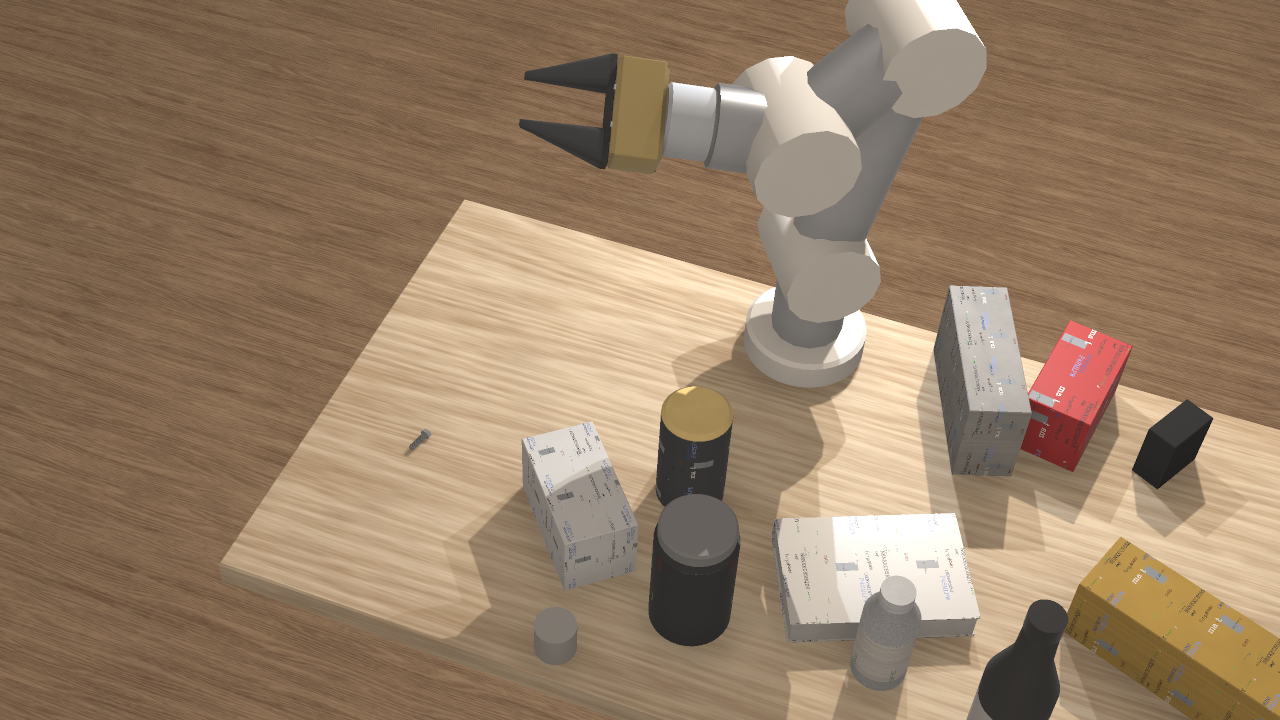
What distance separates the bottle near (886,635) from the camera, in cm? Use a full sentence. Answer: Judging by eye, the bottle near (886,635) is 137 cm from the camera.
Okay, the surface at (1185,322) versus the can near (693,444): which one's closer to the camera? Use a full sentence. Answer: Measured from the camera, the closer of the surface at (1185,322) and the can near (693,444) is the can near (693,444).
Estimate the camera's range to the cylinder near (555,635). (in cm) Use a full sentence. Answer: Along the camera's viewing axis, the cylinder near (555,635) is 141 cm out.
